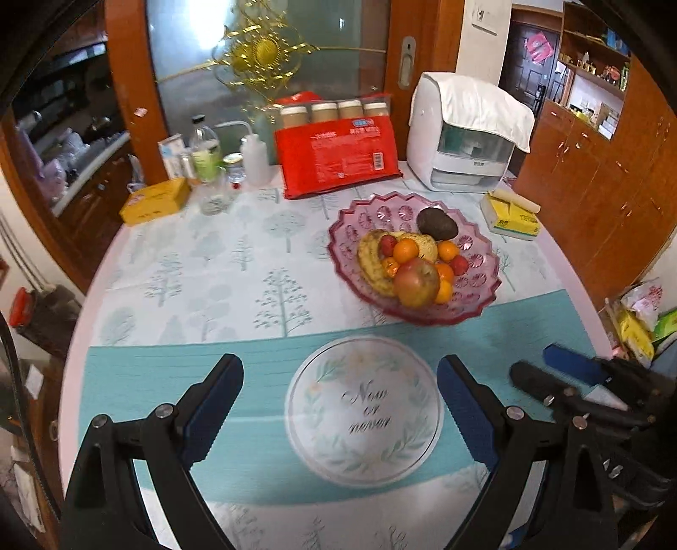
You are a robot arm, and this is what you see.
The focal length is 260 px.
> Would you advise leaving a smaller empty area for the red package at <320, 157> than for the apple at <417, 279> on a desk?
no
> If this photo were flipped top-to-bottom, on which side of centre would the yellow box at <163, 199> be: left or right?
left
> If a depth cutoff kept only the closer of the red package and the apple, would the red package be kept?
no
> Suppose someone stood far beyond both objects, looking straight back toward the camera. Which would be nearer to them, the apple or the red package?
the red package
